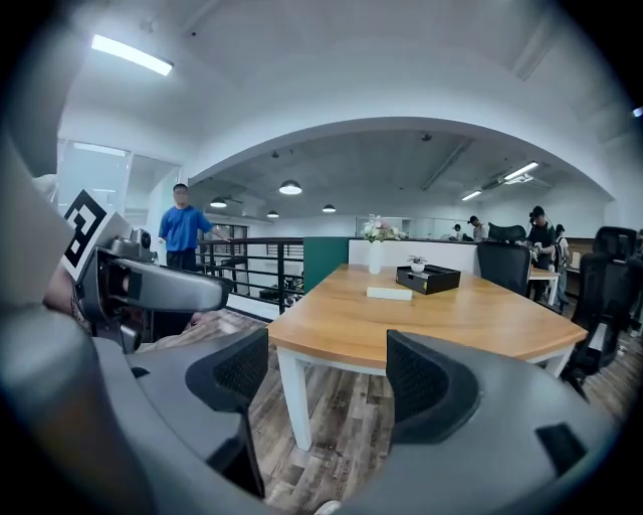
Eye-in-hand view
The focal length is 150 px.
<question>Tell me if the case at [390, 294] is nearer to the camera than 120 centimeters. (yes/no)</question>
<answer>Yes</answer>
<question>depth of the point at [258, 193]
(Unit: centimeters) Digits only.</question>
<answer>536.0</answer>
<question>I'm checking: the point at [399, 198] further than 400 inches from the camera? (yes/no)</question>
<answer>No</answer>
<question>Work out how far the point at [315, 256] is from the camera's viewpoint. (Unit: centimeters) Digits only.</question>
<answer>139.1</answer>
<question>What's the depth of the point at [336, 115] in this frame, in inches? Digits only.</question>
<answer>47.6</answer>
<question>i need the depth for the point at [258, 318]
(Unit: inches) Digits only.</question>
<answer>66.2</answer>
